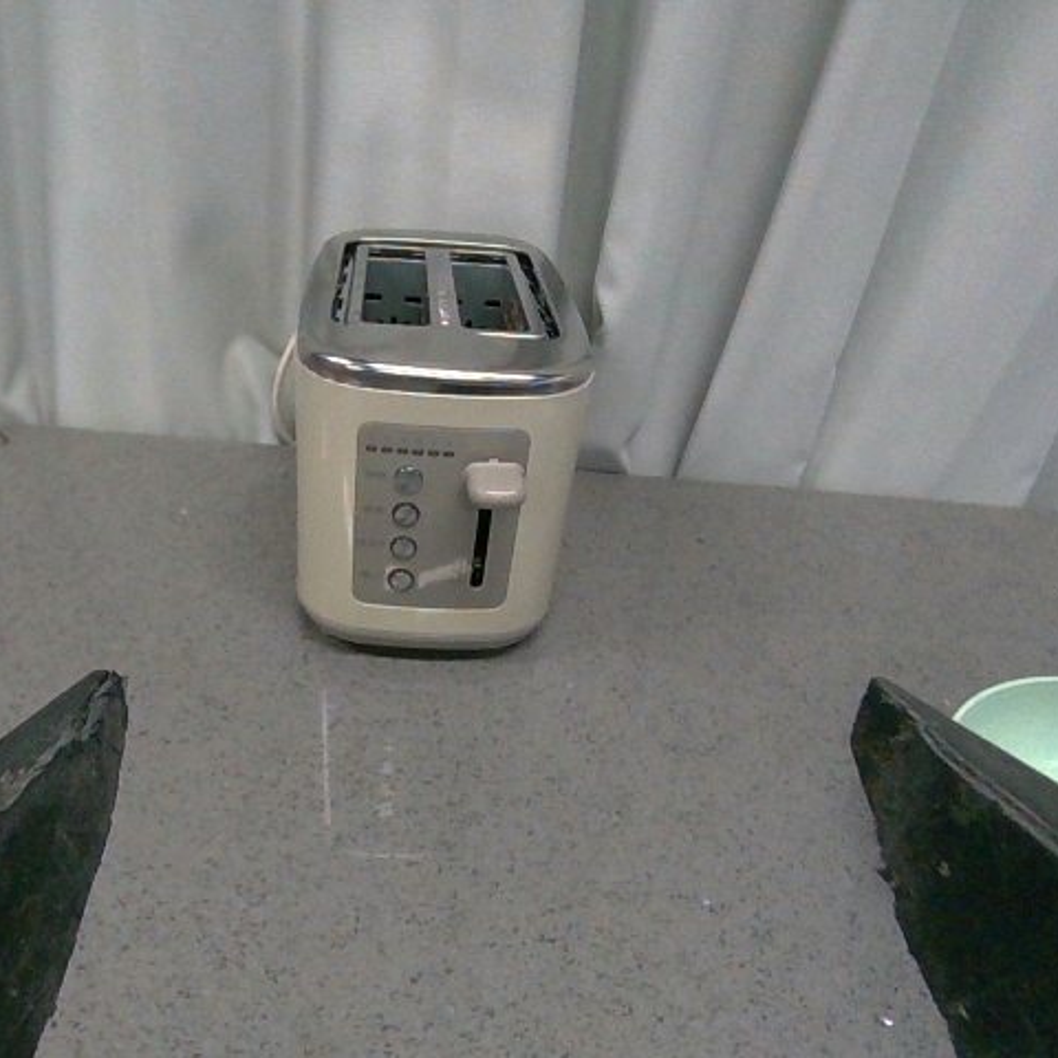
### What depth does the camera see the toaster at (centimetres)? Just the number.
41.0

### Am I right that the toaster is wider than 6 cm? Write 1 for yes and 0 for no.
1

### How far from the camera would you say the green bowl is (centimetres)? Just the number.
42.8

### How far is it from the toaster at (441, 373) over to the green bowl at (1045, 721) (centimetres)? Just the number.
34.2

